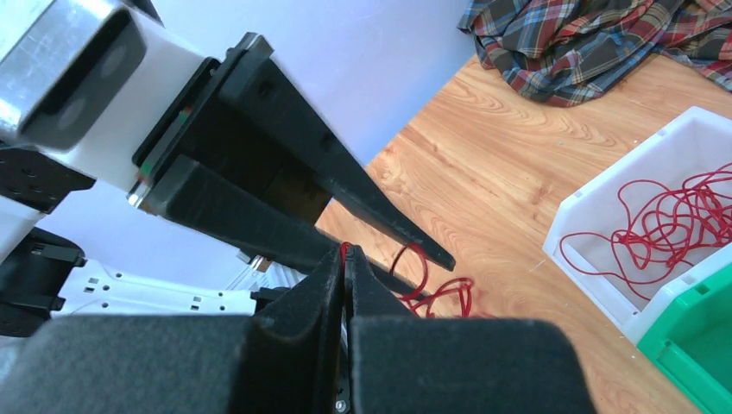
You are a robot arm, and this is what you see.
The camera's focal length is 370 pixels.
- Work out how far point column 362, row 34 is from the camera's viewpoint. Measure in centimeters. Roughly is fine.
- Looks like 65 centimeters.
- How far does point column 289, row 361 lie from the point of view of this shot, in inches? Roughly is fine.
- 2 inches.
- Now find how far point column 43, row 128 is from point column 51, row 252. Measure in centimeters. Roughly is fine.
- That's roughly 37 centimeters.
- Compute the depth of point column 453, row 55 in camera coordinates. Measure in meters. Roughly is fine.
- 0.74 meters, roughly.
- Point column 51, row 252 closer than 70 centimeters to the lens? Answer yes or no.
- Yes
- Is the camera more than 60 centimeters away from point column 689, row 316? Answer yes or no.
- No
